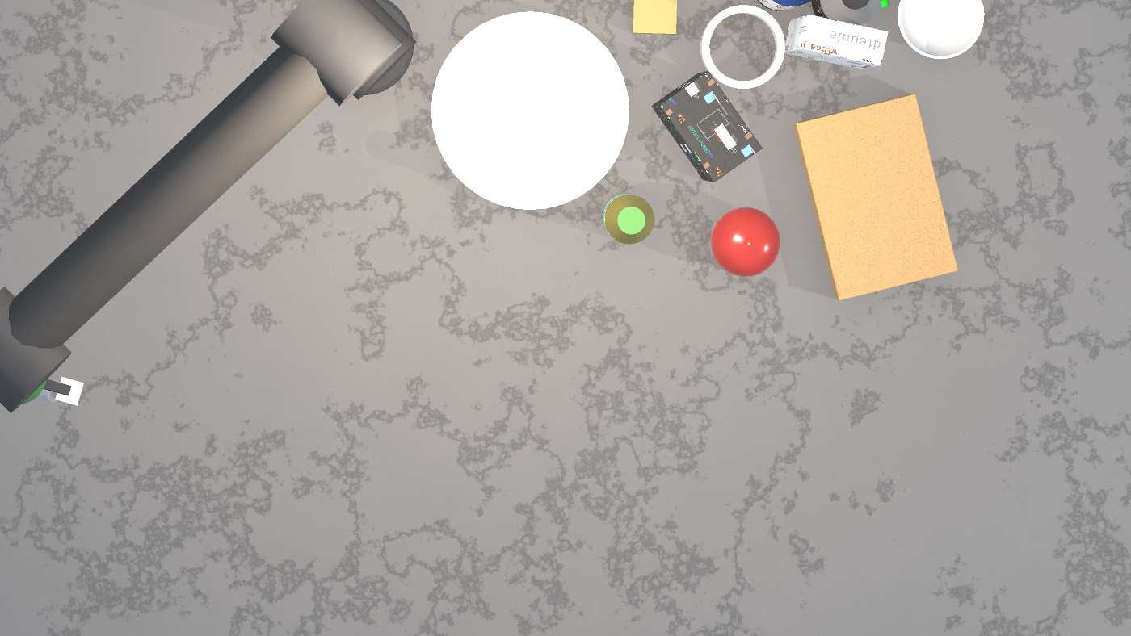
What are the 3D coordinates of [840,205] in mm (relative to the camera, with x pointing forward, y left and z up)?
(3345, -306, 125)

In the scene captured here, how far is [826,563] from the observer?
133.95 inches

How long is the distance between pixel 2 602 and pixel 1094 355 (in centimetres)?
126.1

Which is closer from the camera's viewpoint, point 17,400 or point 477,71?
point 17,400

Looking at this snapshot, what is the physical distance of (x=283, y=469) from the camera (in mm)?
3378

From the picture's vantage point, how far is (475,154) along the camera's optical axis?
335.2 centimetres

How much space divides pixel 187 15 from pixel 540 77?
39.8cm

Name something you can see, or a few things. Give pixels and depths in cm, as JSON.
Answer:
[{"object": "box", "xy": [707, 127], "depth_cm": 320.7}]

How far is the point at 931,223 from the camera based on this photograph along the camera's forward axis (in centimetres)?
334.9

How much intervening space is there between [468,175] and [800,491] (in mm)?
518

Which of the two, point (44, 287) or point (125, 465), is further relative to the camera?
point (125, 465)

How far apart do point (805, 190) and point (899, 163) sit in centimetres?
11.0

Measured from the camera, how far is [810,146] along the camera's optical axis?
10.957 ft

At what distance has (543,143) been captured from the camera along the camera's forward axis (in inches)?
132.24

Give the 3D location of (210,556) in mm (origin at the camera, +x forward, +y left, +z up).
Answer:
(3382, 399, -268)

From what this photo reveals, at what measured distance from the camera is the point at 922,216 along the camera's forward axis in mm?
3348

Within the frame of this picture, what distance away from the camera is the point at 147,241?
294.3 cm
